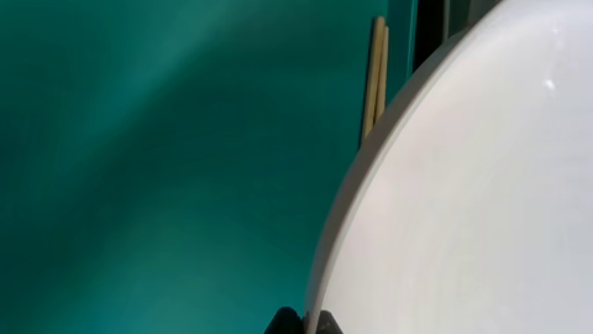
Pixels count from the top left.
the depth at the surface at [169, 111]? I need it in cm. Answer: About 25.3 centimeters from the camera.
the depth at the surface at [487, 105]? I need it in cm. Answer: About 10.2 centimeters from the camera.
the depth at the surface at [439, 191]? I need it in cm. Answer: About 10.6 centimeters from the camera.
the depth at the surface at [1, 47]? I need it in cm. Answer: About 21.5 centimeters from the camera.
